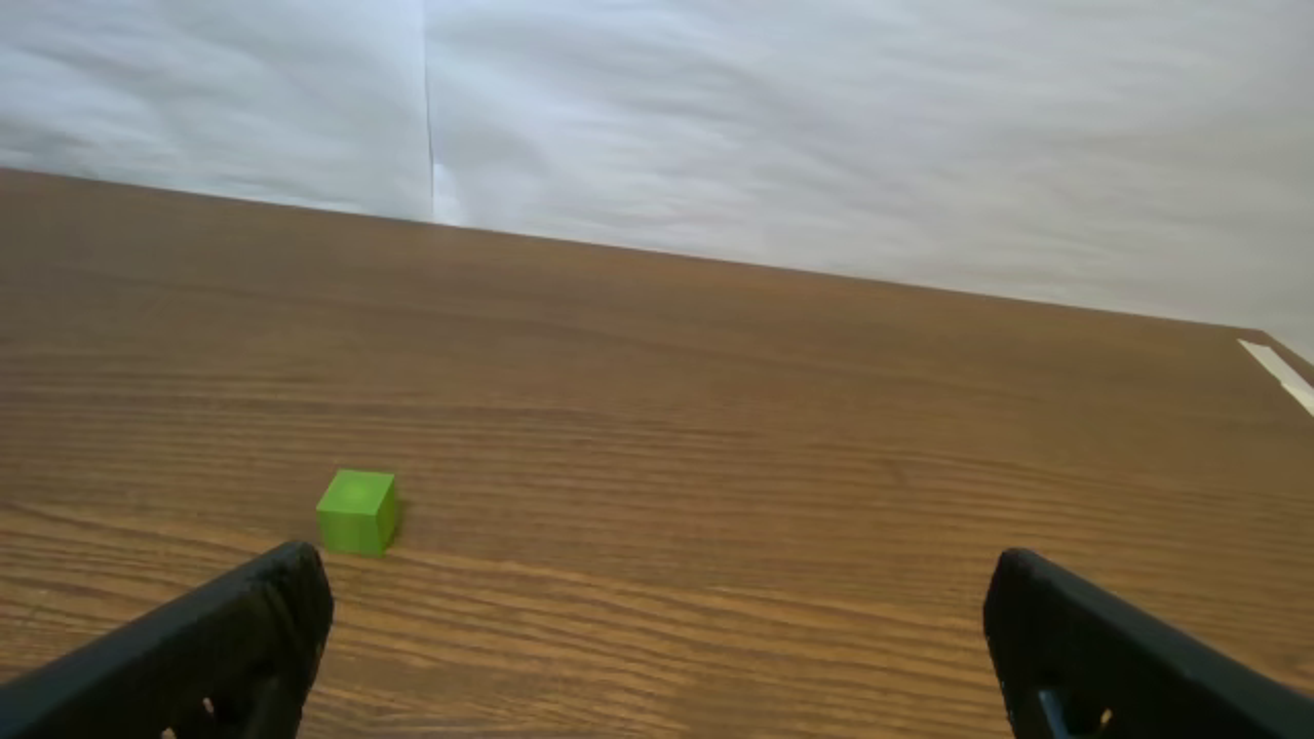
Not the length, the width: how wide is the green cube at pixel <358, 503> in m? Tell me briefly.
The green cube at pixel <358, 503>: about 0.033 meters.

